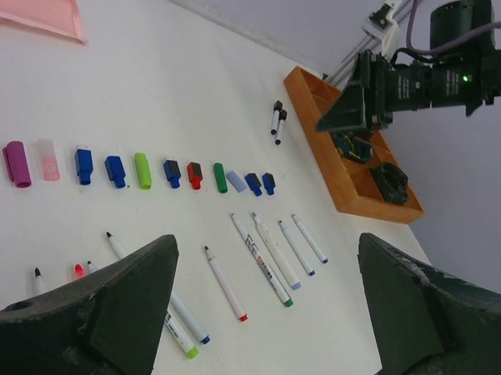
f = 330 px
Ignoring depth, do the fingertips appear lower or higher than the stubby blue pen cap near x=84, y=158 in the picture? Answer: Lower
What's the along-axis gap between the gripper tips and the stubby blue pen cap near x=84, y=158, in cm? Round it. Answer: 15 cm
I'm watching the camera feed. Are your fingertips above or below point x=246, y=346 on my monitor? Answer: Above
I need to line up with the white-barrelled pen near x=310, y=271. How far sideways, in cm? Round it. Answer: Right by 6 cm
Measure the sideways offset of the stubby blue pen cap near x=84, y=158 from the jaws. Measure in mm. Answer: Left by 174 mm
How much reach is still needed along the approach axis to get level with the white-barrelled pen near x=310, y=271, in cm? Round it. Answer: 12 cm
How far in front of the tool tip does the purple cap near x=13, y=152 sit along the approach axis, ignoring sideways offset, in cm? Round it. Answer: 12 cm
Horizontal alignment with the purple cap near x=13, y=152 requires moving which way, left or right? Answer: Left
